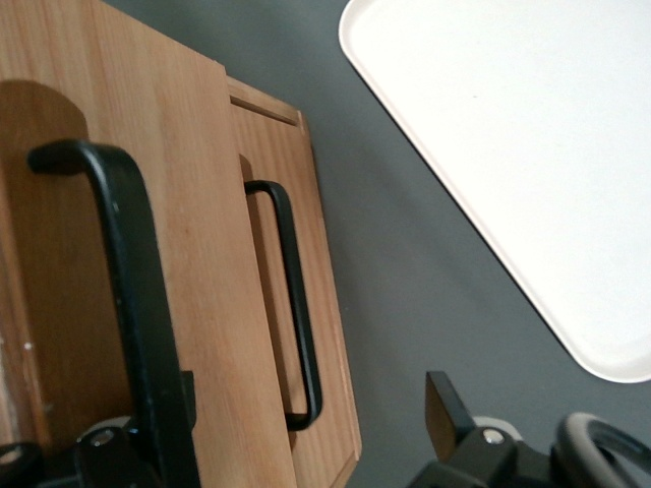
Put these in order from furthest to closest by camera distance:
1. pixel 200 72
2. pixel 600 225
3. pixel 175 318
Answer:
pixel 600 225 → pixel 200 72 → pixel 175 318

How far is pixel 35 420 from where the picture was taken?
0.119m

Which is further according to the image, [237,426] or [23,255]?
[237,426]

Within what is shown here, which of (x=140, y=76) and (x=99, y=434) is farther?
(x=140, y=76)

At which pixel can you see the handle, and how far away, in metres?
[133, 295], 0.109 metres

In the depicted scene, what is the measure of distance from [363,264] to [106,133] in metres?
0.256

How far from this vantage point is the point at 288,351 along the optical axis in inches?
11.26

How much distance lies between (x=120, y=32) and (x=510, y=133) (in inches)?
10.74

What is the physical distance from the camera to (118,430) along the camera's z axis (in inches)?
4.11

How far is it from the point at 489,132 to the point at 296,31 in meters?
0.207

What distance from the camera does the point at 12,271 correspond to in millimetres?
121

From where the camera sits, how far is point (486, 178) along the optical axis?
319 mm

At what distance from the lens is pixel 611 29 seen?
27.7 centimetres

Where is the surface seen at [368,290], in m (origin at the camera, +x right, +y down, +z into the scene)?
(0.036, 0.044, 0.373)

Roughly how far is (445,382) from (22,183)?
153mm

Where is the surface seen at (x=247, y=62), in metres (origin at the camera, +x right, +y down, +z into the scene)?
(-0.085, -0.186, 0.399)

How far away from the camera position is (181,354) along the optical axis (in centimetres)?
16.8

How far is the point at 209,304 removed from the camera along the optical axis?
0.619ft
